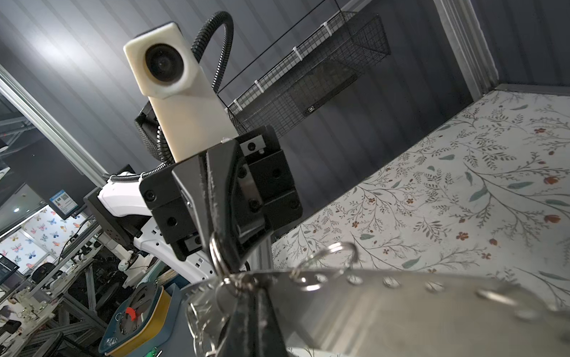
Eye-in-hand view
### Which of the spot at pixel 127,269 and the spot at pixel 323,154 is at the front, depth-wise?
spot at pixel 323,154

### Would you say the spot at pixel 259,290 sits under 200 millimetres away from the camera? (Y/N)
Y

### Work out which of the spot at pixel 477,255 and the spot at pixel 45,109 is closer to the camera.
spot at pixel 477,255

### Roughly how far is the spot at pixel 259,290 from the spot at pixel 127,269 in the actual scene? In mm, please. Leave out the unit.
1446

